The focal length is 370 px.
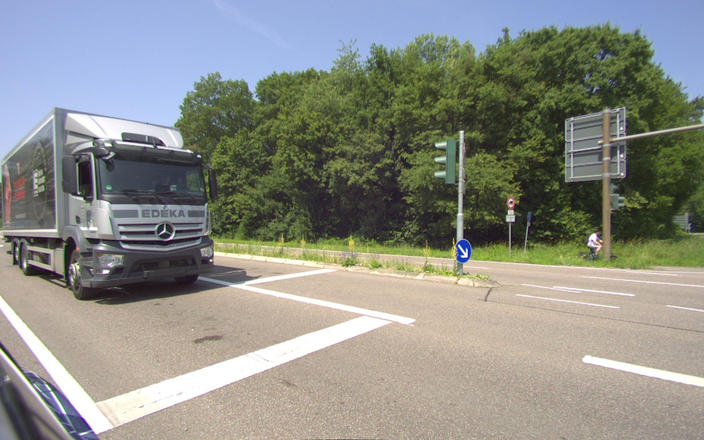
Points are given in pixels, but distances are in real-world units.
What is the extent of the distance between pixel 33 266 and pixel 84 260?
5.10m

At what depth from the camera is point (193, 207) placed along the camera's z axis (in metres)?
8.15

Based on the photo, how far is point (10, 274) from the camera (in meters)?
11.1

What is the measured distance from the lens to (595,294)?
7.80 meters

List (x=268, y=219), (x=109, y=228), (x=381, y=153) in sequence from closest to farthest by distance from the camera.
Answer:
(x=109, y=228)
(x=381, y=153)
(x=268, y=219)

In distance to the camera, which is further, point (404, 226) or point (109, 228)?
point (404, 226)

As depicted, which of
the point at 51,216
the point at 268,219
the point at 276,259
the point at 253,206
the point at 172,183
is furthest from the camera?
the point at 268,219

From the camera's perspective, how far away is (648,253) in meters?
19.1

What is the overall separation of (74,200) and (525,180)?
27015mm

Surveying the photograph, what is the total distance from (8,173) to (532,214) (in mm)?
28366

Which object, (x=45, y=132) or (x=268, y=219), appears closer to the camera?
(x=45, y=132)

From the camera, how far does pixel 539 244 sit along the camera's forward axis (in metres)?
25.3

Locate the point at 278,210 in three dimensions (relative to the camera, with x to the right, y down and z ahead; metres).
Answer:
(-7.06, -0.84, 38.13)

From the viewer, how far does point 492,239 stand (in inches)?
1161

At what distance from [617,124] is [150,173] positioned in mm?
17842

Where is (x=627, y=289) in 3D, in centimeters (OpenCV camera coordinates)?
(680, 165, 884)

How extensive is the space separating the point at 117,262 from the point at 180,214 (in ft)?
4.89

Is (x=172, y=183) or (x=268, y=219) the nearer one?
(x=172, y=183)

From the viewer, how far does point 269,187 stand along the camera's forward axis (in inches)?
1486

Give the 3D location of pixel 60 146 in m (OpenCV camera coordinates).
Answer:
(-6.27, -1.54, 8.01)

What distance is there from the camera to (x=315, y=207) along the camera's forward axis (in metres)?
34.1

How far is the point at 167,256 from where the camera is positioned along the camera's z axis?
768 centimetres

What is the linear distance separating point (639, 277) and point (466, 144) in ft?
54.4
